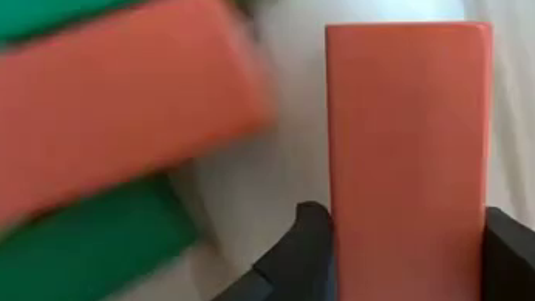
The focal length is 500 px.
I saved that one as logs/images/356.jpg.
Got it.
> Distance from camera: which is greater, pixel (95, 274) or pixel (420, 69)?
pixel (95, 274)
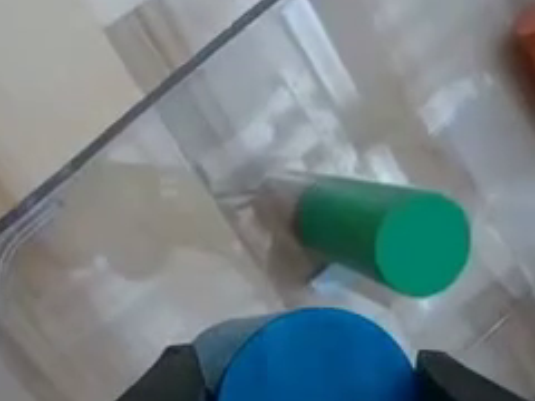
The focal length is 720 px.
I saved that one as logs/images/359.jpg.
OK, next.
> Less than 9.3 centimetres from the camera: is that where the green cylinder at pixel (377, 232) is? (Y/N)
N
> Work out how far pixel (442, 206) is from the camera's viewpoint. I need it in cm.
20.1 centimetres
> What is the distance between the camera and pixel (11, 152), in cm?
22.9 centimetres
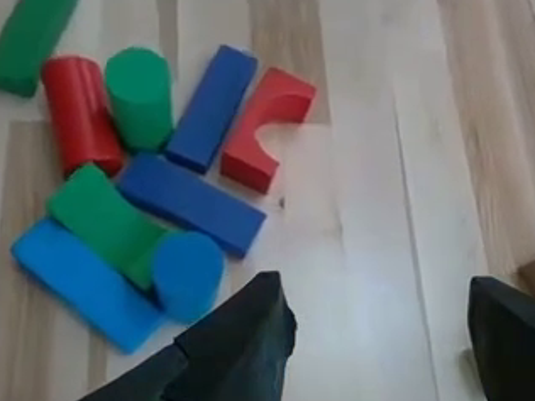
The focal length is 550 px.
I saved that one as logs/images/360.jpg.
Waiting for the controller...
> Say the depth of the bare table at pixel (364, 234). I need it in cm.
31.3 centimetres
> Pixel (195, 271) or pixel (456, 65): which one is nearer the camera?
pixel (195, 271)
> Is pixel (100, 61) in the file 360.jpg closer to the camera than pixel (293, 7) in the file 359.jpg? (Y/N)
N
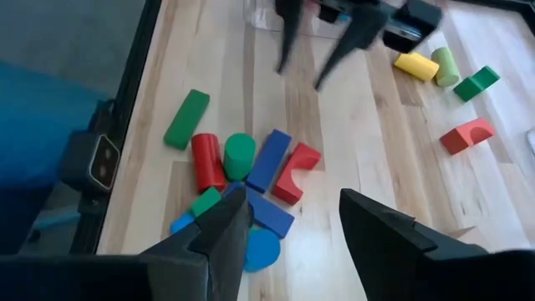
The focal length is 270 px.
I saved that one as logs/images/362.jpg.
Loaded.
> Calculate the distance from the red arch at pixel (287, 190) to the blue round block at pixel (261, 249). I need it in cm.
7.6 centimetres
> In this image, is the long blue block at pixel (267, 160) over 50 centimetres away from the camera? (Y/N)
N
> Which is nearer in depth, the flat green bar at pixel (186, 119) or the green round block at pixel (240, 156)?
the green round block
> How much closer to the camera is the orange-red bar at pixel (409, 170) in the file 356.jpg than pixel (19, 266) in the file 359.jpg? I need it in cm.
14.6 centimetres
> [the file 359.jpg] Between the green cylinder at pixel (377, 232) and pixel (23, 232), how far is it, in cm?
11.4 centimetres
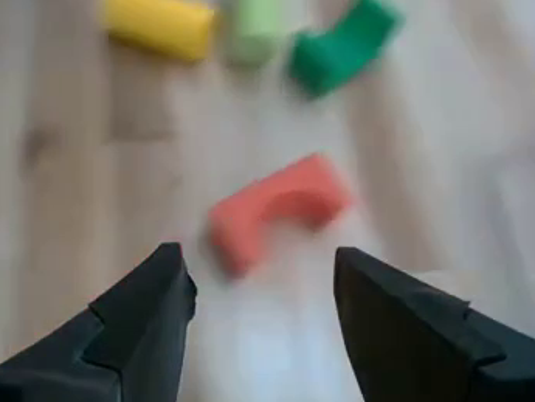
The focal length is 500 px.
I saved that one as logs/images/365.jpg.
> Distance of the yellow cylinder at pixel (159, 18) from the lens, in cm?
26.8 centimetres
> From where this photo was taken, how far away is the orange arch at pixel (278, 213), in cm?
23.7 centimetres
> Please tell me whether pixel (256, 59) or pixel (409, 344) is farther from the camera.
pixel (256, 59)
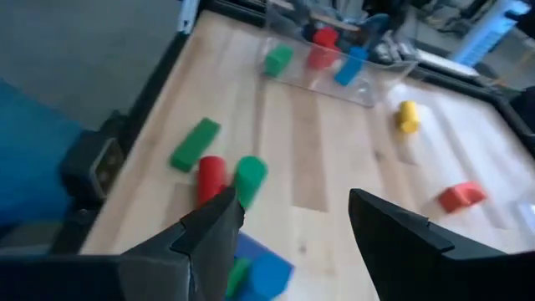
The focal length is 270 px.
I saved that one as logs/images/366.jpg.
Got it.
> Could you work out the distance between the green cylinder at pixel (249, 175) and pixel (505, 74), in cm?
413.9 centimetres
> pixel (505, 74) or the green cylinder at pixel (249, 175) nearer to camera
the green cylinder at pixel (249, 175)
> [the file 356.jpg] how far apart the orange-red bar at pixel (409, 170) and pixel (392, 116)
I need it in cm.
1.0 centimetres
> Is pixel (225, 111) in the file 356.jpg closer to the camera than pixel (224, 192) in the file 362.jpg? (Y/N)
Y
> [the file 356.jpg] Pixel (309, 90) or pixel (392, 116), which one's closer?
pixel (392, 116)
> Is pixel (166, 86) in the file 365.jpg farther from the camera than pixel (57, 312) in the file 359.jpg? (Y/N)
Y
